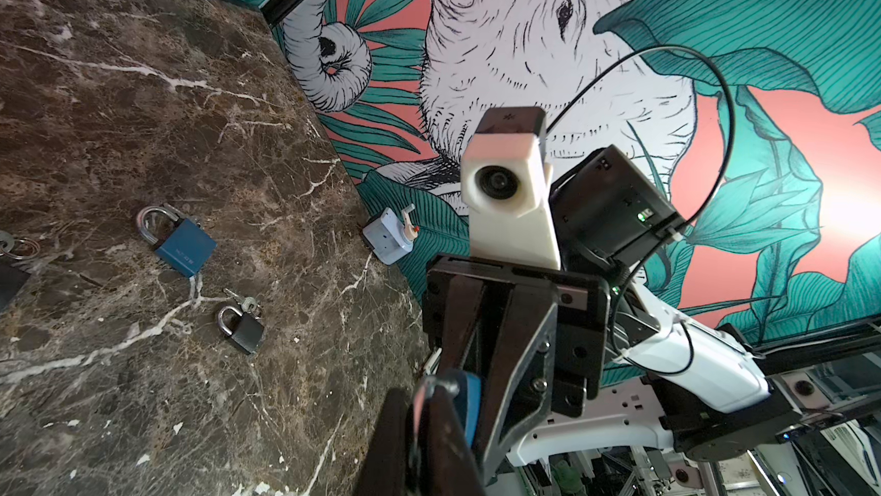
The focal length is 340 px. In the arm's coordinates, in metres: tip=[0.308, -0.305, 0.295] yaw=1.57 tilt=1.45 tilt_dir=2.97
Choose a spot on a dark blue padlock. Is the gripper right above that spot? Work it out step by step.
Dark blue padlock: pixel (188, 246)
Where the gripper would land: below the image
Offset right in the image ≈ -0.011 m
Offset up in the image ≈ 0.204 m
Image right, in the arm's axes = (cos(yaw), sin(yaw)) = (cos(1.57), sin(1.57)) = (0.001, 1.000)
Image up, in the arm's axes = (-sin(yaw), cos(yaw)) = (-1.000, 0.001)
Move = offset right * image right + offset up * image up = -0.011 * (0.001, 1.000) + 0.204 * (-1.000, 0.001) = (-0.204, -0.011) m
Goal = tip + move = (0.308, -0.305) + (-0.204, -0.011) = (0.104, -0.316) m
Distance to move = sqrt((-0.204)^2 + (-0.011)^2) = 0.204 m
Lined up (within 0.02 m)? 0.204 >= 0.02, so no
